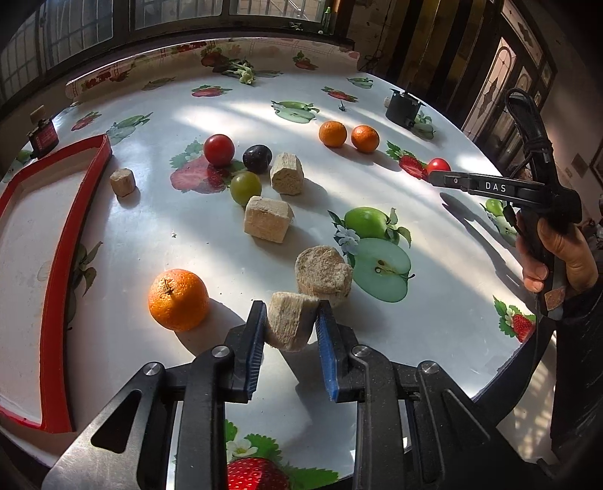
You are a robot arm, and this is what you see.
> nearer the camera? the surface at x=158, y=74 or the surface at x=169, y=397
the surface at x=169, y=397
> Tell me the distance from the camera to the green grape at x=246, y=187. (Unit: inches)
~6.7 inches
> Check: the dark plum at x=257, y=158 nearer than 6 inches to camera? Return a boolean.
false
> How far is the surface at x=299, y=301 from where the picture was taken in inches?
~4.2 inches
